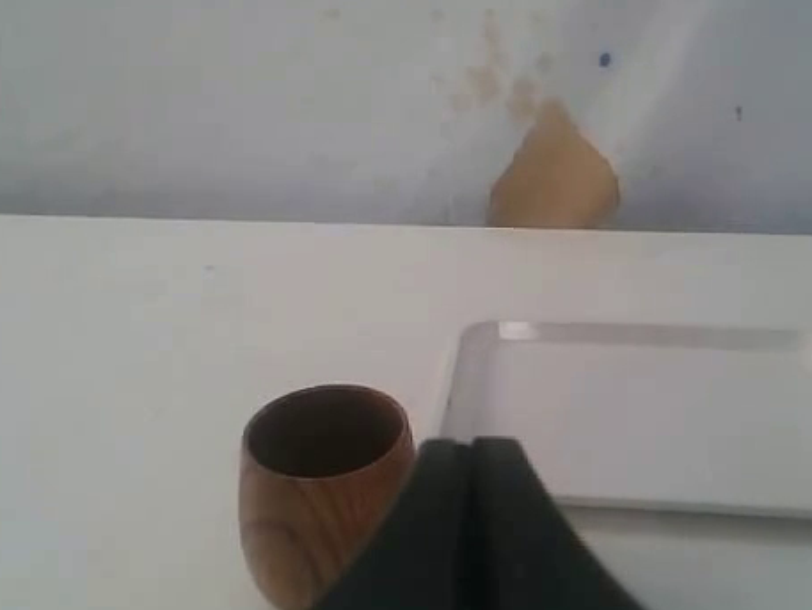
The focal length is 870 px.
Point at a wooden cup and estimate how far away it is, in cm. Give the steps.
Position in the image: (324, 482)
Edge pixels: (248, 572), (371, 389)
Size in pixels = √((371 − 248)² + (572 − 389)²) = 220 px
Physical size ≈ 8.7 cm
Distance = focal length × physical size ÷ size in pixels = 870 × 8.7 ÷ 220 = 34.4 cm
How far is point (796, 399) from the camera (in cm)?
50.2
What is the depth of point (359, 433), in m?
0.38
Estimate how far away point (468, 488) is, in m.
0.10
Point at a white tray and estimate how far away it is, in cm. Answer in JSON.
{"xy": [679, 418], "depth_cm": 48.4}
